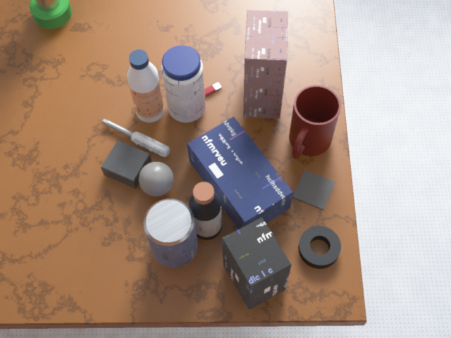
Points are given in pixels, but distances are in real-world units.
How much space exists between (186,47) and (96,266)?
37.7 cm

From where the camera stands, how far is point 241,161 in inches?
41.09

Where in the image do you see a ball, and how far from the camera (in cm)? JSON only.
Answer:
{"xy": [156, 179], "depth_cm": 104.4}

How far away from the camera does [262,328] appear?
5.317ft

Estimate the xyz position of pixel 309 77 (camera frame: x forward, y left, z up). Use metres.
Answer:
(1.191, -0.152, 0.166)

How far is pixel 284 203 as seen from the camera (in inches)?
40.78

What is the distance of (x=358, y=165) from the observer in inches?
71.58

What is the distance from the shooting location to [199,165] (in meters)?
1.06

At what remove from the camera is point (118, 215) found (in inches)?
42.35

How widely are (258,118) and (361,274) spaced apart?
0.32 m

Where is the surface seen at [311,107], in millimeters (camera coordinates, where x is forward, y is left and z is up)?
(1112, -145, 105)

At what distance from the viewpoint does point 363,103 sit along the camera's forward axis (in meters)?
1.91

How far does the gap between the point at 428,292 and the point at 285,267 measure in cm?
88.7

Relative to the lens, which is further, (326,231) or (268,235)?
(326,231)

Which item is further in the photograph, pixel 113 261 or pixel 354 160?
pixel 354 160

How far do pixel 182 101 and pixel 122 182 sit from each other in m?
0.17

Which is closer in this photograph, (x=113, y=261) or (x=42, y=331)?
(x=113, y=261)

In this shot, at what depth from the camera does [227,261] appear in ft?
3.20
